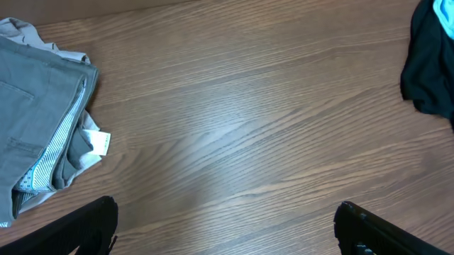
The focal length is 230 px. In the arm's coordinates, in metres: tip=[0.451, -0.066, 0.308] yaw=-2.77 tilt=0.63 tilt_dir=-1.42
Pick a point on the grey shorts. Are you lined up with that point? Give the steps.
Grey shorts: pixel (35, 120)
Spot straight below the gripper: (198, 175)
Gap right in the image ≈ -0.219 m
Gap up in the image ≈ 0.074 m
Image right, in the arm's axes = (cos(yaw), sin(yaw)) = (cos(-2.77), sin(-2.77)) = (-0.932, -0.363)
Image up, in the arm's axes = (-sin(yaw), cos(yaw)) = (0.363, -0.932)
Move = gap right * image right + gap up * image up = -0.219 * (-0.932, -0.363) + 0.074 * (0.363, -0.932) = (0.231, 0.011) m
Goal = tip + move = (0.451, -0.066) + (0.231, 0.011) = (0.682, -0.055) m
Distance to move = sqrt(0.231^2 + 0.011^2) = 0.231 m
Lined up (within 0.02 m)? 0.231 >= 0.02, so no
